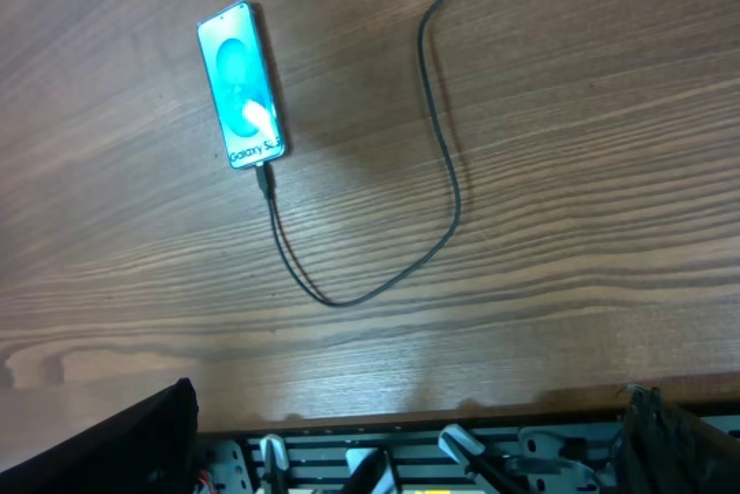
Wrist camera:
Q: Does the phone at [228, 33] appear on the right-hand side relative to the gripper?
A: No
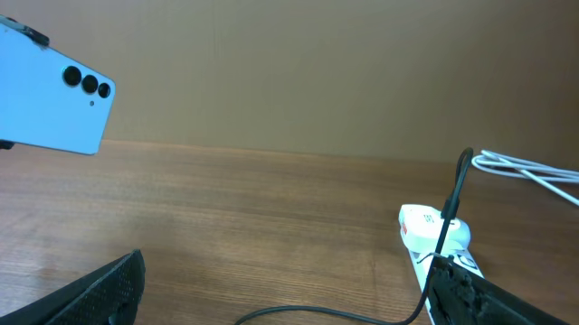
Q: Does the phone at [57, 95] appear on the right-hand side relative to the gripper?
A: No
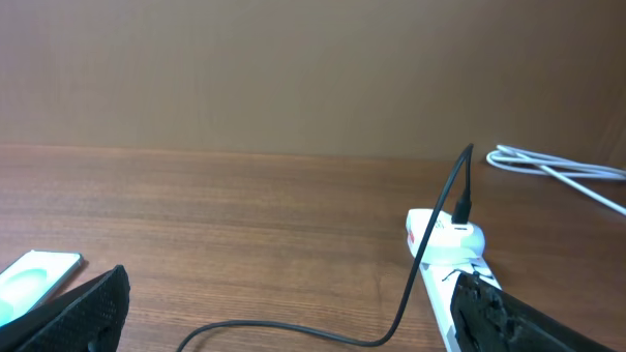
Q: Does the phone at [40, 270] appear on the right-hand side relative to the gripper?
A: No
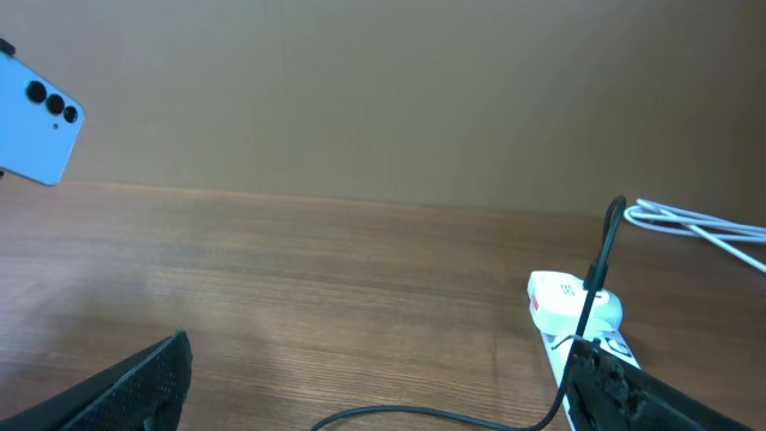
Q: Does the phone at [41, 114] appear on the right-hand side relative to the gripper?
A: No
